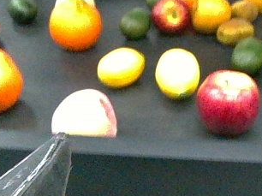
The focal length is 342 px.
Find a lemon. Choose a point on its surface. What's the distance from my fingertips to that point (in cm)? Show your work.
Where the fingertips would meet: at (205, 146), depth: about 10.0 cm
Lemon: at (177, 74), depth: about 50.4 cm
Ahead = object depth - fingertip depth = 50.4 - 10.0 = 40.4 cm
Right of the fingertips: about -1.0 cm
Down from the fingertips: about -1.7 cm
Distance = sqrt(ahead^2 + right^2 + down^2) = sqrt(40.4^2 + (-1.0)^2 + (-1.7)^2) = 40.4 cm
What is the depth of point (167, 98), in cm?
52.6
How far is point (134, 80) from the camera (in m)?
0.56
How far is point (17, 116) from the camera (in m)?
0.48
